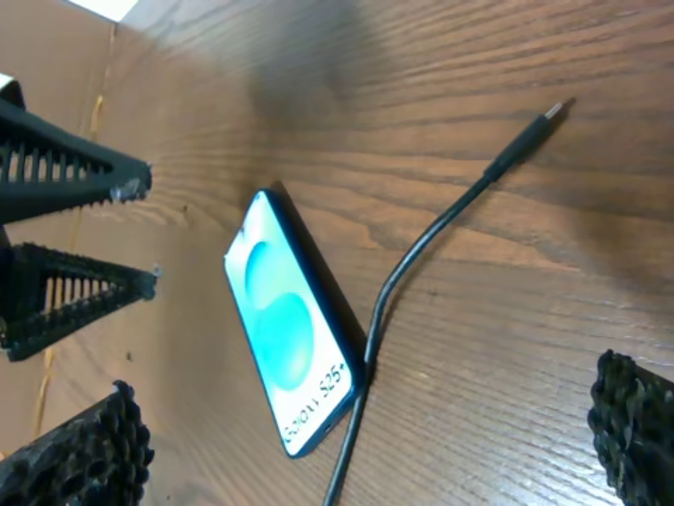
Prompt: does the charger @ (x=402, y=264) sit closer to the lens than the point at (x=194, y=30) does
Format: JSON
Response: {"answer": true}

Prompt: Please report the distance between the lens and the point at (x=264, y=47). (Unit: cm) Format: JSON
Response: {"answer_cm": 36}

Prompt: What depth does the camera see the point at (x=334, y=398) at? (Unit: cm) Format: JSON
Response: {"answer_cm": 22}

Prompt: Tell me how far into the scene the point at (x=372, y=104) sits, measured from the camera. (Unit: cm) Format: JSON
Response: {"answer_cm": 25}

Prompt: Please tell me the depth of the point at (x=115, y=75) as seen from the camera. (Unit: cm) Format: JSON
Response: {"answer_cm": 77}

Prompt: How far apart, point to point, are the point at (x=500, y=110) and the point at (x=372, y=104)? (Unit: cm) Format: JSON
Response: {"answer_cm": 8}

